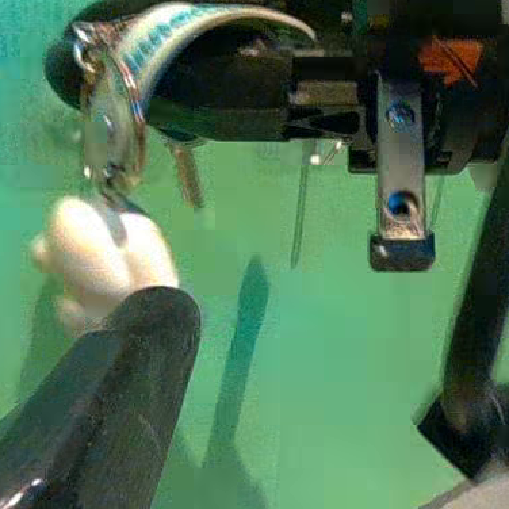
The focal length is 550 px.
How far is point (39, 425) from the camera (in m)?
0.062
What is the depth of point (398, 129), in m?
0.114
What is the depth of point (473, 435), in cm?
9.3
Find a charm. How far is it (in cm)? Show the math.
Pixel: (102, 255)
Opposite edges: (53, 275), (156, 223)
Size in the image = √((156 − 53)² + (275 − 223)²) = 115 px
Physical size ≈ 2.8 cm
Depth = focal length × physical size / size in the image = 550 × 2.8 / 115 = 13.4 cm
